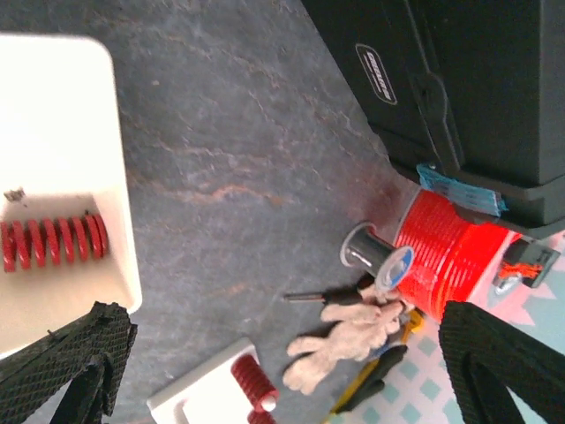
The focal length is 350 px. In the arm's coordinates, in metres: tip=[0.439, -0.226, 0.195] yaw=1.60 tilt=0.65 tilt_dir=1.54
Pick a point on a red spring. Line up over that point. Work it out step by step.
Red spring: pixel (36, 238)
Where the gripper would land: (122, 165)
Error right in the image ≈ -0.059 m
Error up in the image ≈ -0.030 m
Image right, in the arm's axes = (cos(yaw), sin(yaw)) = (cos(1.60), sin(1.60)) = (-0.029, 1.000)
Image up, in the arm's axes = (-sin(yaw), cos(yaw)) = (-1.000, -0.029)
Move = error right · image right + error up · image up = -0.059 · (-0.029, 1.000) + (-0.030) · (-1.000, -0.029) = (0.032, -0.058) m
Target = tip + move = (0.439, -0.226) + (0.032, -0.058) = (0.471, -0.284) m
Length of the move = √(0.032² + (-0.058)²) = 0.066 m
Lined up to begin with (within 0.02 m)? 0.066 ≥ 0.02, so no
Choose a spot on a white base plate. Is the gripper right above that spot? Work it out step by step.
White base plate: pixel (207, 397)
Where the gripper would land: (122, 165)
Error right in the image ≈ 0.025 m
Error up in the image ≈ -0.264 m
Image right, in the arm's axes = (cos(yaw), sin(yaw)) = (cos(1.60), sin(1.60)) = (-0.029, 1.000)
Image up, in the arm's axes = (-sin(yaw), cos(yaw)) = (-1.000, -0.029)
Move = error right · image right + error up · image up = 0.025 · (-0.029, 1.000) + (-0.264) · (-1.000, -0.029) = (0.263, 0.033) m
Target = tip + move = (0.439, -0.226) + (0.263, 0.033) = (0.702, -0.193) m
Length of the move = √(0.263² + 0.033²) = 0.265 m
Lined up (within 0.02 m)? 0.265 ≥ 0.02, so no
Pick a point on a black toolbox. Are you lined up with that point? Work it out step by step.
Black toolbox: pixel (455, 81)
Where the gripper would land: (122, 165)
Error right in the image ≈ 0.171 m
Error up in the image ≈ 0.048 m
Image right, in the arm's axes = (cos(yaw), sin(yaw)) = (cos(1.60), sin(1.60)) = (-0.029, 1.000)
Image up, in the arm's axes = (-sin(yaw), cos(yaw)) = (-1.000, -0.029)
Move = error right · image right + error up · image up = 0.171 · (-0.029, 1.000) + 0.048 · (-1.000, -0.029) = (-0.053, 0.170) m
Target = tip + move = (0.439, -0.226) + (-0.053, 0.170) = (0.386, -0.056) m
Length of the move = √((-0.053)² + 0.170²) = 0.178 m
Lined up (within 0.02 m)? 0.178 ≥ 0.02, so no
